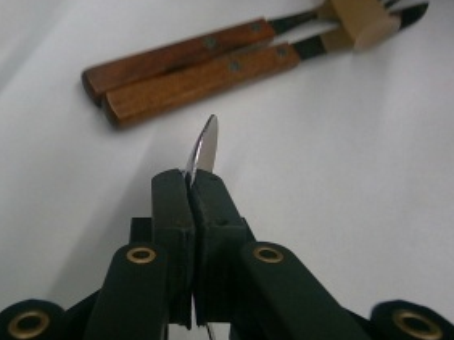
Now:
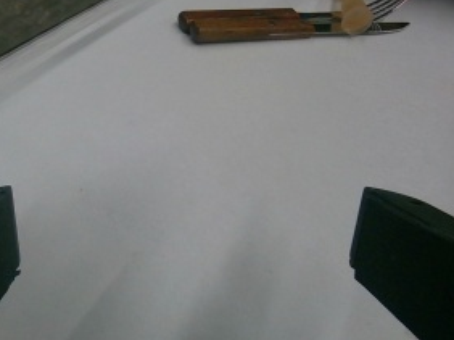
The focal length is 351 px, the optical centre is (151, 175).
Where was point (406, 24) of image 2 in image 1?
[427, 6]
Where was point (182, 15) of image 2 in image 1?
[87, 78]
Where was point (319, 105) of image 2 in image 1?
[315, 228]
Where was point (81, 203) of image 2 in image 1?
out of view
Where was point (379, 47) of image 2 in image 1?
[391, 65]
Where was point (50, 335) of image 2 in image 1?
out of view
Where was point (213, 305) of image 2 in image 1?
out of view
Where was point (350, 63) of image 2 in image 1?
[353, 114]
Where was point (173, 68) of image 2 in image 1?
[82, 200]
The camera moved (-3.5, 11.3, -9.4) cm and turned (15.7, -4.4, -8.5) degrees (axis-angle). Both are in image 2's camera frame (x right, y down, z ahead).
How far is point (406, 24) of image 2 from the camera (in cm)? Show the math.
Match in image 1: (427, 6)
Lens distortion: small
Without the rotation = (427, 6) rotated by (-15.7, 4.4, 8.5) degrees = (465, 148)
Parallax in y = 148 - 24 = 124 px
Pixels from centre = 148 - 175 = -27 px
Depth = (focal length · move down - pixels from centre · move ahead) / parallax = (351 · 11.3 - (-27) · (-9.4)) / 124 = (3966.3 - 253.8) / 124 = 3712.5 / 124 = 29.9 cm
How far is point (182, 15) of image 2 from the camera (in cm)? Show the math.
Match in image 1: (87, 78)
Lens distortion: small
Without the rotation = (87, 78) rotated by (-15.7, 4.4, 8.5) degrees = (124, 171)
Parallax in y = 171 - 15 = 156 px
Pixels from centre = 171 - 175 = -4 px
Depth = (focal length · move down - pixels from centre · move ahead) / parallax = (351 · 11.3 - (-4) · (-9.4)) / 156 = (3966.3 - 37.6) / 156 = 3928.7 / 156 = 25.2 cm
